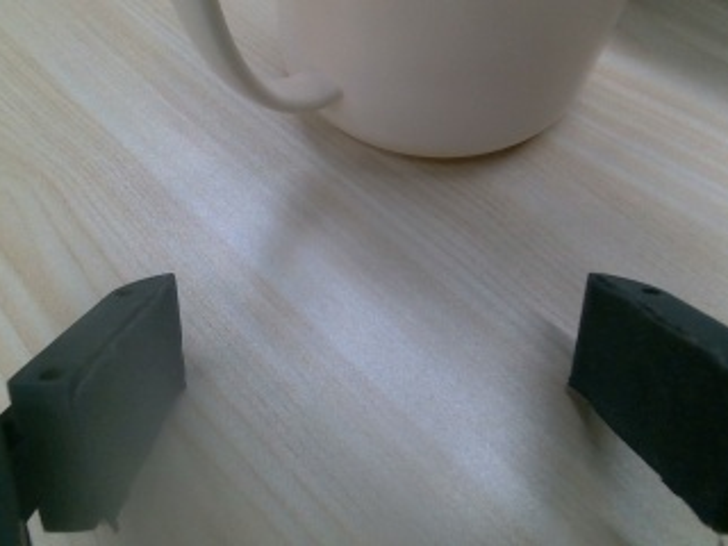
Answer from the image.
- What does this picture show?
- It shows an open gripper with dark fingers in front of a pale mug on a light wood-grain surface.
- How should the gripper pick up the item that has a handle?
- Gently, by the handle or rim.
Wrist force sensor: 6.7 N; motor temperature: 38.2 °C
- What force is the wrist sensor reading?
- 6.7 N
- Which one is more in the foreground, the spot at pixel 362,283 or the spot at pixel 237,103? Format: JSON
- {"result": "spot at pixel 362,283"}
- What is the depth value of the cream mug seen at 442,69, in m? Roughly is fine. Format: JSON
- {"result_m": 0.10}
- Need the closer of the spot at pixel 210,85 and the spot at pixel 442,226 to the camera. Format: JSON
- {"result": "spot at pixel 442,226"}
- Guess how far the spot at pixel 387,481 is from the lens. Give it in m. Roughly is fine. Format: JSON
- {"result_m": 0.09}
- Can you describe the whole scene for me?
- A pale mug with a handle on its left side stands on a light wood-grain surface at the top of the view, with its upper part out of frame. Two dark gripper fingers are spread apart at the lower left and right, with nothing between them.
